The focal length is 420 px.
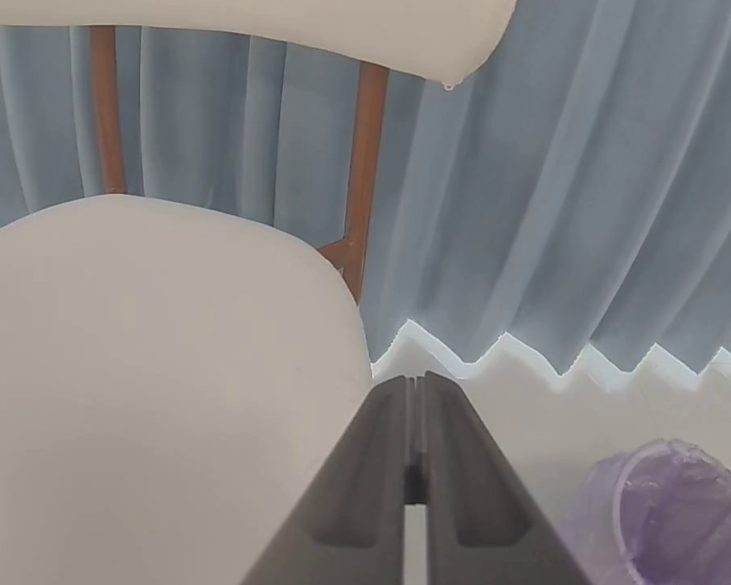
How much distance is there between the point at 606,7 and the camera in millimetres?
384

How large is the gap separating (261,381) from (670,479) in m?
0.54

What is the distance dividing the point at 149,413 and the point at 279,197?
43.0 centimetres

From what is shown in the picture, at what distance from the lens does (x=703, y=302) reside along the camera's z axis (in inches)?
29.75

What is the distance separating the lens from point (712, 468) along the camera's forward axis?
0.44 meters

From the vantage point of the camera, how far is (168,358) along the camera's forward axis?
284 millimetres

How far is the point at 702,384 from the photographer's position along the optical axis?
0.86m

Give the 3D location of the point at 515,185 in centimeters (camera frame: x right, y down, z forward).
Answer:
(22.7, -15.5, 58.9)

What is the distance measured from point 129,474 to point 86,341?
10.8cm

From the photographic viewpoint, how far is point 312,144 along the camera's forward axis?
22.11 inches

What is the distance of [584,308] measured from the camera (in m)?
0.72

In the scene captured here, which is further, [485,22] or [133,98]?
[133,98]

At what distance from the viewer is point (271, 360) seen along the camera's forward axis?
11.71 inches

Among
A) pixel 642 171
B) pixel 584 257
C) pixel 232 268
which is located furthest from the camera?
pixel 584 257

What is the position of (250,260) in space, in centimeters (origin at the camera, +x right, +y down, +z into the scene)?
(-10.1, -2.6, 36.7)

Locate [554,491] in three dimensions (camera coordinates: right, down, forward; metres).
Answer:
(0.316, 0.365, 0.688)

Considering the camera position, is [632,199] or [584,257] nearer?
[632,199]

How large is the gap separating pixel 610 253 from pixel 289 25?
61.9 cm

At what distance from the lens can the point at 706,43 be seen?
0.39 m

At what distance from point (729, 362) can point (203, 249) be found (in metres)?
1.22

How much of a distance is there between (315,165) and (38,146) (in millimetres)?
568

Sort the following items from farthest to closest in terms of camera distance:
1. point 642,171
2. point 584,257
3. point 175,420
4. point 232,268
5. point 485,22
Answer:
point 584,257 → point 642,171 → point 232,268 → point 175,420 → point 485,22

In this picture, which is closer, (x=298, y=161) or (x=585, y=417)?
(x=298, y=161)
